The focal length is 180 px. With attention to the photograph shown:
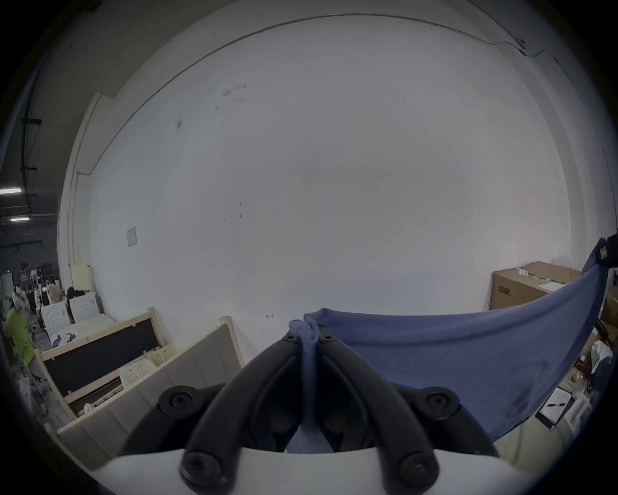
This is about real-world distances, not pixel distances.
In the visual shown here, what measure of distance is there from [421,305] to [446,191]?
0.571 metres

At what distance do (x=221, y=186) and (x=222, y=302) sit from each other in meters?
0.676

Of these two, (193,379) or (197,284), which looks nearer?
(193,379)

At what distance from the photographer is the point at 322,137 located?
80.4cm

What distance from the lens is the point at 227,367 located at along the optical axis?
80.6 centimetres

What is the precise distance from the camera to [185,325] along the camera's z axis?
3.534ft

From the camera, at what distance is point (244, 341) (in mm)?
977

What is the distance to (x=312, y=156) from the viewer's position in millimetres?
822

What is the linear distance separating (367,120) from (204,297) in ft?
4.534

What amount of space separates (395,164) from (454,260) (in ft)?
1.819

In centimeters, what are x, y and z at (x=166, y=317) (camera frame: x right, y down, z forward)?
(-116.3, 56.8, 112.7)

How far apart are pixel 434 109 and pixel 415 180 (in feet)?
1.610

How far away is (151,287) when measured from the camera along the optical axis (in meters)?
1.143

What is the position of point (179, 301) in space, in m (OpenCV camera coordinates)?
(-0.937, 0.383, 1.069)

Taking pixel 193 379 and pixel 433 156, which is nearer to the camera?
pixel 193 379

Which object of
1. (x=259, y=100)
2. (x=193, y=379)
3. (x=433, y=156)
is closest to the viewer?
(x=193, y=379)

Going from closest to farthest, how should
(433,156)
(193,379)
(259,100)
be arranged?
(193,379)
(433,156)
(259,100)

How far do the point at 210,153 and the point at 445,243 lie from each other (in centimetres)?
140.6

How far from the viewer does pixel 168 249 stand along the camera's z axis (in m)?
1.058

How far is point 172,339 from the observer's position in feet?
3.741

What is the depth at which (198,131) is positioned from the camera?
3.118 ft

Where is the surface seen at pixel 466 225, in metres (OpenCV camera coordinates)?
(0.786, -0.116, 0.689)

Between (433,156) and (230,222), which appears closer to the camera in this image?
(433,156)
